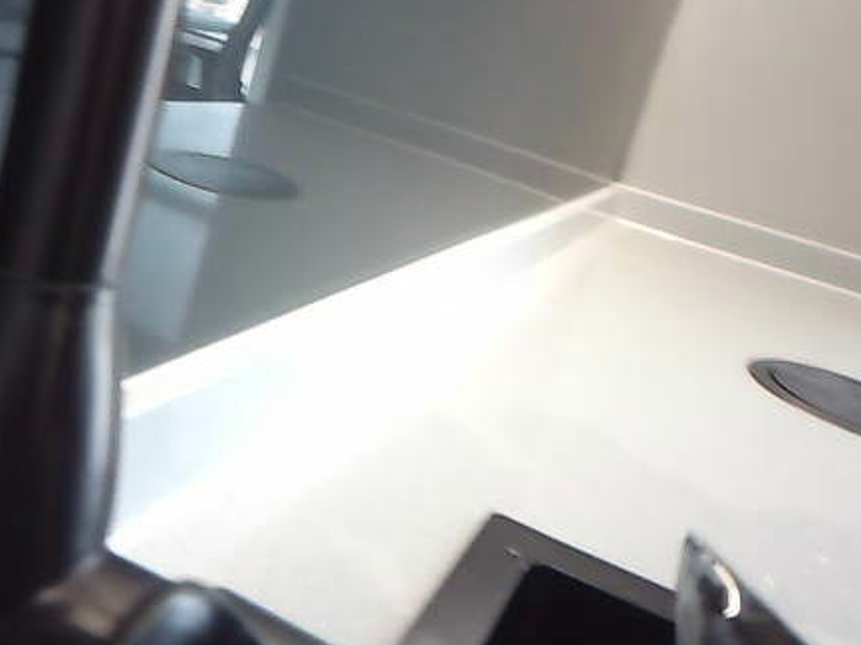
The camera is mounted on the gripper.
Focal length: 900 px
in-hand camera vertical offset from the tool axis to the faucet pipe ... 0.02 m up
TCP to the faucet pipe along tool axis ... 0.07 m
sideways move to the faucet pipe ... 0.04 m to the left
